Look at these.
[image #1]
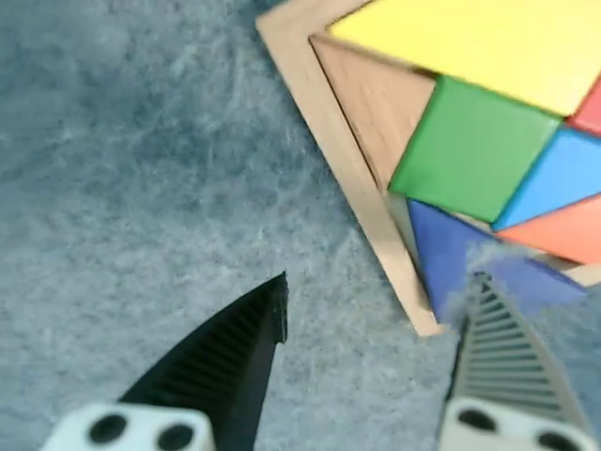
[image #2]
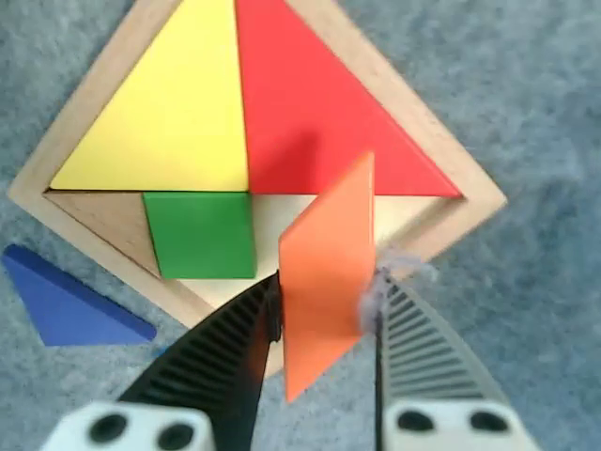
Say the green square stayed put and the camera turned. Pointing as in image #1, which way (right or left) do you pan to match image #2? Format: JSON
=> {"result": "right"}
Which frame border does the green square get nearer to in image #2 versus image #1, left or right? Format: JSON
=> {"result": "left"}
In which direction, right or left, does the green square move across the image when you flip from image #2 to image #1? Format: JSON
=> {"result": "right"}
